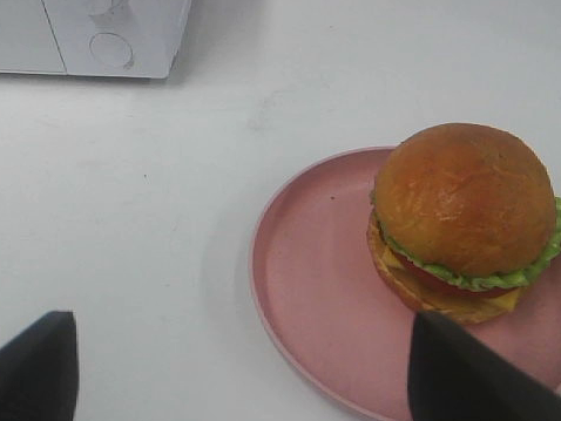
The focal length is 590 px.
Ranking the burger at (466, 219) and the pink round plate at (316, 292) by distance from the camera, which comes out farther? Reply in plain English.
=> Between the burger at (466, 219) and the pink round plate at (316, 292), the more distant from the lens is the pink round plate.
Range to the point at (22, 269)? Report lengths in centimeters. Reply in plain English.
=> The z-distance from the camera to the point at (22, 269) is 40.5 cm.
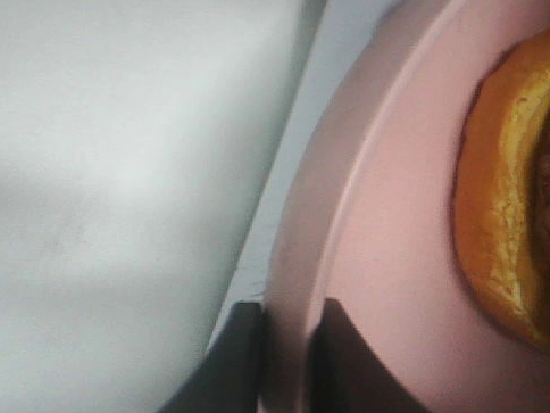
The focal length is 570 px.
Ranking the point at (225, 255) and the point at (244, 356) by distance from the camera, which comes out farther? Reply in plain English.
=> Between the point at (225, 255) and the point at (244, 356), the more distant from the lens is the point at (225, 255).
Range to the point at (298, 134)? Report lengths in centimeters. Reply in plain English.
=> The z-distance from the camera to the point at (298, 134) is 18.9 cm.
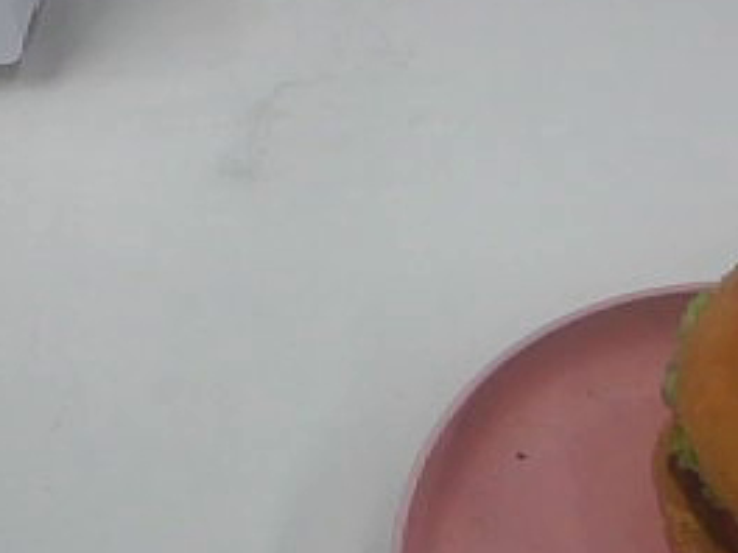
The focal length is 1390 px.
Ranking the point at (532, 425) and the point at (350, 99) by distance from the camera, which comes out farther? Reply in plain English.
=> Between the point at (532, 425) and the point at (350, 99), the more distant from the lens is the point at (350, 99).
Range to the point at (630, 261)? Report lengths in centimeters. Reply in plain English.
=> The z-distance from the camera to the point at (630, 261) is 45.9 cm.
